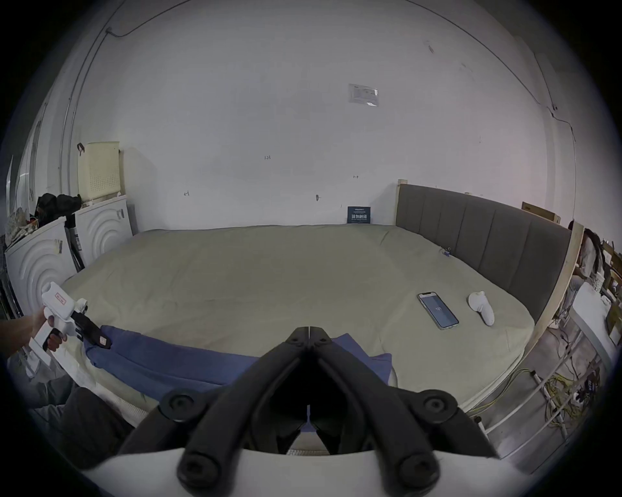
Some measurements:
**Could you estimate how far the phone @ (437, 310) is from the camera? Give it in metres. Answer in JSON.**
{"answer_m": 0.415}

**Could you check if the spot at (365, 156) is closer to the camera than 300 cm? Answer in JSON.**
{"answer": true}

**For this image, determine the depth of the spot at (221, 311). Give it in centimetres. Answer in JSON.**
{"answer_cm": 41.9}

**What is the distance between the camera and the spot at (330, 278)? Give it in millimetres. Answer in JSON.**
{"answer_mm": 587}

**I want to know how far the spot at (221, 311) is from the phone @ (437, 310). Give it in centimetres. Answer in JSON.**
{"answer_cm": 57.9}

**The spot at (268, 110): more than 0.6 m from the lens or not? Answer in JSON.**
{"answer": true}

